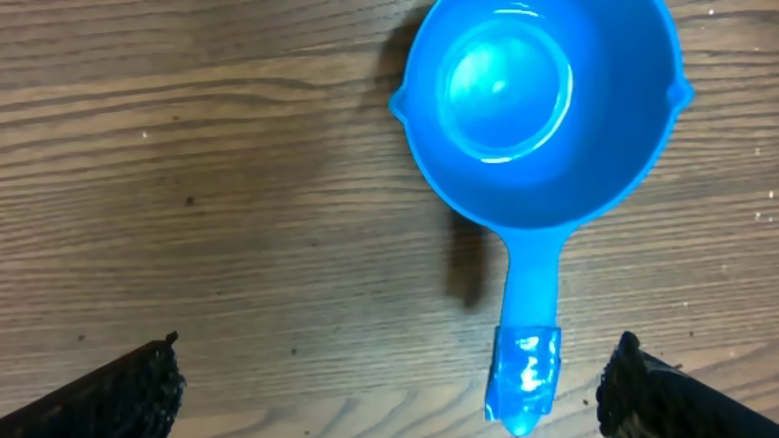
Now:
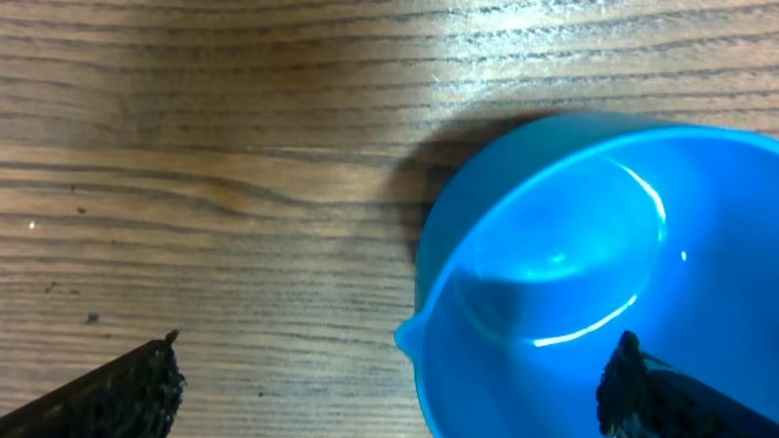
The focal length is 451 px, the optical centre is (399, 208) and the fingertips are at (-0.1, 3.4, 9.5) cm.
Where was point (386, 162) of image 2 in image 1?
[372, 46]
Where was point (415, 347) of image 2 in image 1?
[405, 113]
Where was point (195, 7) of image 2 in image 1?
out of view
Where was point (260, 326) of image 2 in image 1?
[306, 188]
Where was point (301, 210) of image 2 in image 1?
[322, 92]
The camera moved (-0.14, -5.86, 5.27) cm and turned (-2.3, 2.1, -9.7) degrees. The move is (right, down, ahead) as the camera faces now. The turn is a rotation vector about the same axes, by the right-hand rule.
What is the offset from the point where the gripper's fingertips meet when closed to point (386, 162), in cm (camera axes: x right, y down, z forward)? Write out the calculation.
Match in image 1: (372, 46)
Lens distortion: small
Corrected for the turn = (372, 46) rotated by (2.3, -2.1, 9.7) degrees = (385, 21)
Disparity in y = 21 − 162 = -141 px
Pixels from centre = 21 − 208 = -187 px
Depth = (focal length × move down − pixels from centre × move ahead) / disparity = (451 × (-5.86) − (-187) × 5.27) / (-141) = (-2642.86 − (-985.49)) / (-141) = -1657.37 / (-141) = 11.8 cm
Right of the camera = (x − centre x) × depth / focal length = (386 − 399) × 11.8 / 451 = -0.3 cm
Down from the camera = (y − centre y) × depth / focal length = (162 − 208) × 11.8 / 451 = -1.2 cm
From the fingertips = (right, down, depth) − fingertips = (-0.3, -1.2, 11.8) − (-0.1, 3.4, 9.5) = (-0.2, -4.6, 2.3) cm
Between the fingers? no
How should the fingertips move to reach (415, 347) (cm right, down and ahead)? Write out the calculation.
Match in image 1: (405, 113)
Lens distortion: small
Corrected for the turn = (405, 113) rotated by (2.3, -2.1, 9.7) degrees = (406, 95)
Disparity in y = 95 − 347 = -252 px
Pixels from centre = 95 − 208 = -113 px
Depth = (focal length × move down − pixels from centre × move ahead) / disparity = (451 × (-5.86) − (-113) × 5.27) / (-252) = (-2642.86 − (-595.51)) / (-252) = -2047.35 / (-252) = 8.1 cm
Right of the camera = (x − centre x) × depth / focal length = (415 − 399) × 8.1 / 451 = 0.3 cm
Down from the camera = (y − centre y) × depth / focal length = (347 − 208) × 8.1 / 451 = 2.5 cm
From the fingertips = (right, down, depth) − fingertips = (0.3, 2.5, 8.1) − (-0.1, 3.4, 9.5) = (0.4, -0.9, -1.4) cm
Between the fingers? maybe
